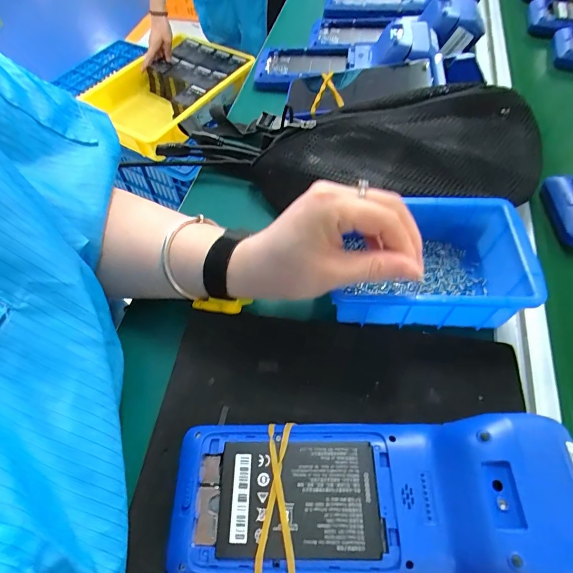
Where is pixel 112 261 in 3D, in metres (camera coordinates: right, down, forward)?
(-0.137, -0.019, 0.292)

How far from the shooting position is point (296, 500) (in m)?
0.21

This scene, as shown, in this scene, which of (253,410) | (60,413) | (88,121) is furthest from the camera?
(88,121)

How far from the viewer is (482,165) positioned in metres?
0.33

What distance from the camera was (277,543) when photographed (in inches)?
7.97

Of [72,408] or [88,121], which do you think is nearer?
[72,408]

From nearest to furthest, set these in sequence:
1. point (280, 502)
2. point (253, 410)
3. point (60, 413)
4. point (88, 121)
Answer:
point (60, 413)
point (280, 502)
point (253, 410)
point (88, 121)

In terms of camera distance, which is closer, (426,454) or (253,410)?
(426,454)

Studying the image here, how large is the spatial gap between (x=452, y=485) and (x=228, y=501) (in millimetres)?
125

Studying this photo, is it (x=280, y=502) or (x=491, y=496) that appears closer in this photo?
(x=491, y=496)

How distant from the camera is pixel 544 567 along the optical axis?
0.17 meters

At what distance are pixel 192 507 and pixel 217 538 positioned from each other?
0.02 metres

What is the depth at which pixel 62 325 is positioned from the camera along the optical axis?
187 millimetres

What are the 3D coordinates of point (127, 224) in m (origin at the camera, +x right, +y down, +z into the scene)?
(-0.130, -0.051, 0.305)

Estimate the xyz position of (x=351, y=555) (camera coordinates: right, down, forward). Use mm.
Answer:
(35, 144, 199)

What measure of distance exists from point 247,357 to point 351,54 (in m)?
0.39

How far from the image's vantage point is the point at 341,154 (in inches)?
12.62

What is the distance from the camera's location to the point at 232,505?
0.21m

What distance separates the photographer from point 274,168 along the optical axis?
13.90 inches

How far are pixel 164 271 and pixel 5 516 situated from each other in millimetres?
169

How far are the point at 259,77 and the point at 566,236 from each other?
0.38 metres

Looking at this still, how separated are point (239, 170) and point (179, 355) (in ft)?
0.66

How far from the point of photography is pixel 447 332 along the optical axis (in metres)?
0.29
